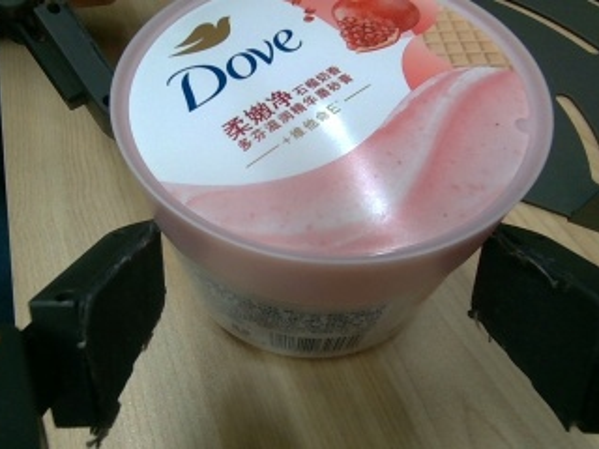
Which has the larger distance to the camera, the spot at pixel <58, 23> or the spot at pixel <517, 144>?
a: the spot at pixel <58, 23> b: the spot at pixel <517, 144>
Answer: a
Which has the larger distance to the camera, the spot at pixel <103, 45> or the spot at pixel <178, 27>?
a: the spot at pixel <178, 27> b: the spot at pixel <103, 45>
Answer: b
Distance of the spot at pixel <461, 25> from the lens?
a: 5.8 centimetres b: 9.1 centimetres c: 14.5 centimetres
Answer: b
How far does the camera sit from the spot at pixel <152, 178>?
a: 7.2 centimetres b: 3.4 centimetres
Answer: a
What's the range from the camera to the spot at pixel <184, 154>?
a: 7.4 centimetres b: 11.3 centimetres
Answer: a
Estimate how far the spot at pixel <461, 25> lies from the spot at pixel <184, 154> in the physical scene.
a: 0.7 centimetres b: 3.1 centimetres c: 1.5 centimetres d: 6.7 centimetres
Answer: d
